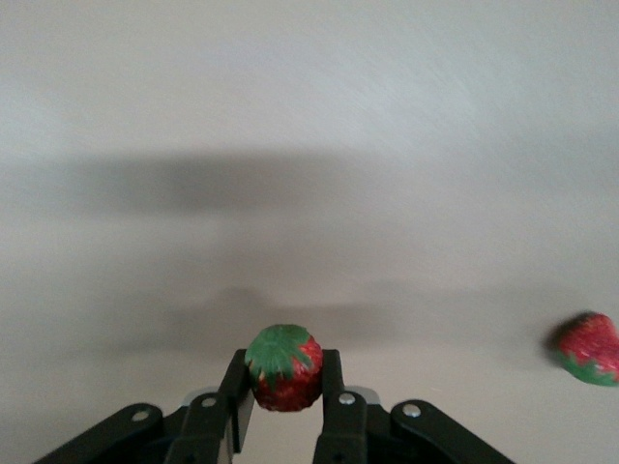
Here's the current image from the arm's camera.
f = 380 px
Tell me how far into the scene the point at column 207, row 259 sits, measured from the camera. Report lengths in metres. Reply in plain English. In camera coordinates, the point at column 207, row 259 has a depth of 0.199 metres.
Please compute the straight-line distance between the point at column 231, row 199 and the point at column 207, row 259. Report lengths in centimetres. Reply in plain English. Between the point at column 231, row 199 and the point at column 207, row 259, the distance is 3.5 centimetres.
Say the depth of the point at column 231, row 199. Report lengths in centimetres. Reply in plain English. From the lens, the point at column 231, row 199 is about 19.1 centimetres away.
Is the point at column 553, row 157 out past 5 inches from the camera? Yes.
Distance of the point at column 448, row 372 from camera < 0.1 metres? No.
